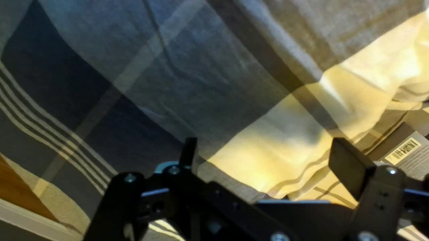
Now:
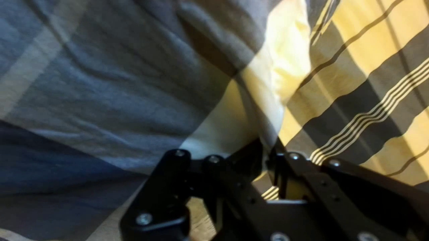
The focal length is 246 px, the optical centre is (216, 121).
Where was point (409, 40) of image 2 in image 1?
out of view
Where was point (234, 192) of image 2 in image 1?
on the gripper
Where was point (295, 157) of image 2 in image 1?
on the gripper
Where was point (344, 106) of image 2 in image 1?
out of view
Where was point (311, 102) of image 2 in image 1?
out of view
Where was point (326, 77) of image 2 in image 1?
out of view
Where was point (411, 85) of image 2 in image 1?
out of view
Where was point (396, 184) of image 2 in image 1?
on the gripper
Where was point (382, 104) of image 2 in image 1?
out of view
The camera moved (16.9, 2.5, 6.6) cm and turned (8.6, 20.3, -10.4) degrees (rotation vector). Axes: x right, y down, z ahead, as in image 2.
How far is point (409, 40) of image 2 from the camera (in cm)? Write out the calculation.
Match in image 1: out of view, so can't triangulate
Depth by eye ~ 45.9 cm
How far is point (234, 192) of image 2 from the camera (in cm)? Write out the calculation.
Match in image 1: it moves with the camera, so can't triangulate
Depth by eye ~ 9.6 cm
